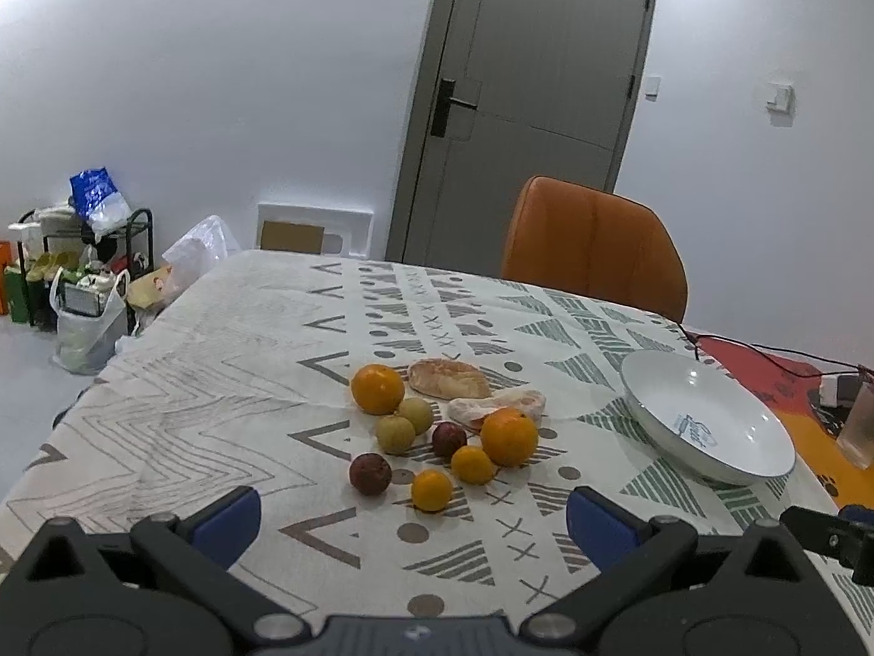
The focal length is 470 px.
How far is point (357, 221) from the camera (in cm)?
171.7
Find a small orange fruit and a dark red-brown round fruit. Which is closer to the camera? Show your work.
Small orange fruit: at (377, 386), depth ≈ 33.1 cm
Dark red-brown round fruit: at (370, 474), depth ≈ 26.7 cm
Depths: 26.7 < 33.1
Answer: dark red-brown round fruit
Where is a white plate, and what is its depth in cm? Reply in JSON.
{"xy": [697, 414], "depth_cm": 42.4}
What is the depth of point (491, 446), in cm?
31.4
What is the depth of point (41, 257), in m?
1.501
